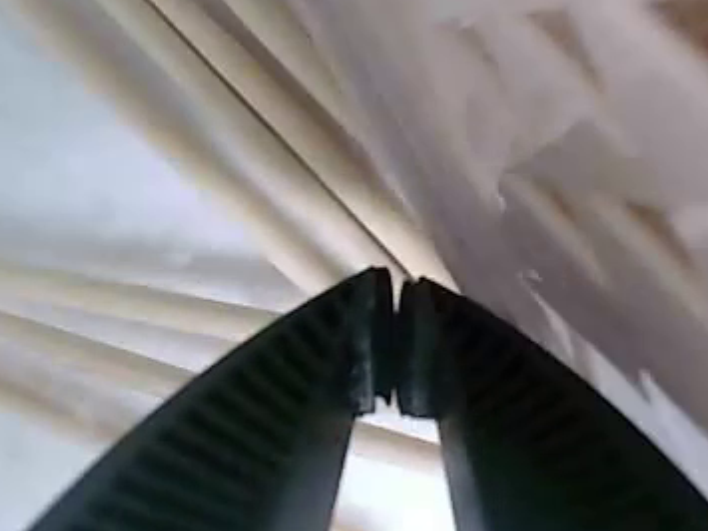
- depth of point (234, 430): 10.4 centimeters
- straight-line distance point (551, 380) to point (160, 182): 7.9 centimeters
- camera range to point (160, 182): 15.8 centimeters
